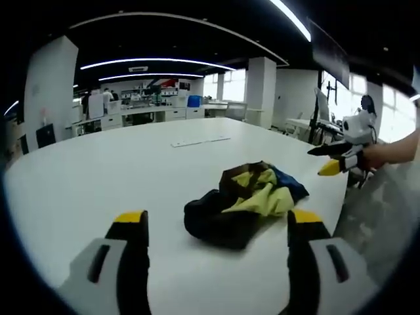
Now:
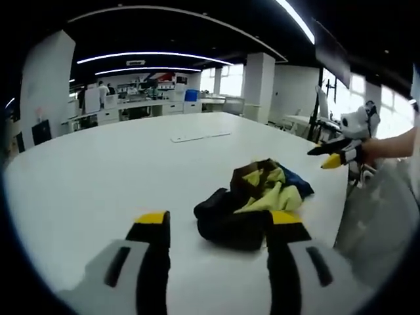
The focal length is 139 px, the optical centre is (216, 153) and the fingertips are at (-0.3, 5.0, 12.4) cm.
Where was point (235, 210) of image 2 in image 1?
[223, 209]
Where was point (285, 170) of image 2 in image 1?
[276, 171]
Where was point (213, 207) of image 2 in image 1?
[200, 206]
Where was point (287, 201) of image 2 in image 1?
[277, 202]
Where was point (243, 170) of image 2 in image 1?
[232, 172]
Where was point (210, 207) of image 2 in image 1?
[198, 205]
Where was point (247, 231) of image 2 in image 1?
[234, 230]
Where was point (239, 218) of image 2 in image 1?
[226, 217]
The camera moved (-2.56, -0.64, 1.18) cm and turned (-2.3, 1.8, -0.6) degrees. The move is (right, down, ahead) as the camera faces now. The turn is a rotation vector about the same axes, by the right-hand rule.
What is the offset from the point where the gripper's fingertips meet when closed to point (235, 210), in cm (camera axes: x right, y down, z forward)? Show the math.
In image 1: (223, 209)
Lens distortion: small
Without the rotation = (223, 209) rotated by (2.3, -1.8, 0.6) degrees = (218, 203)
Parallax in x = 218 - 235 = -17 px
Pixels from centre = 218 - 216 = 2 px
Depth = (focal length × move right - pixels from centre × move ahead) / parallax = (139 × (-2.56) - 2 × 1.18) / (-17) = (-355.84 - 2.36) / (-17) = -358.2 / (-17) = 21.1 cm
Right of the camera ≈ 3.1 cm
Down from the camera ≈ 9.2 cm
From the fingertips = (right, down, depth) - fingertips = (3.1, 9.2, 21.1) - (-0.3, 5.0, 12.4) = (3.4, 4.2, 8.7) cm
If I closed now, would that point be between the fingertips? no
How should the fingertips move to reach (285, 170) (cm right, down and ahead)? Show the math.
In image 1: (276, 171)
Lens distortion: small
Without the rotation = (276, 171) rotated by (2.3, -1.8, 0.6) degrees = (270, 166)
Parallax in x = 270 - 285 = -15 px
Pixels from centre = 270 - 216 = 54 px
Depth = (focal length × move right - pixels from centre × move ahead) / parallax = (139 × (-2.56) - 54 × 1.18) / (-15) = (-355.84 - 63.72) / (-15) = -419.56 / (-15) = 28.0 cm
Right of the camera ≈ 15.3 cm
Down from the camera ≈ 3.7 cm
From the fingertips = (right, down, depth) - fingertips = (15.3, 3.7, 28.0) - (-0.3, 5.0, 12.4) = (15.6, -1.3, 15.6) cm
If I closed now, would that point be between the fingertips? no
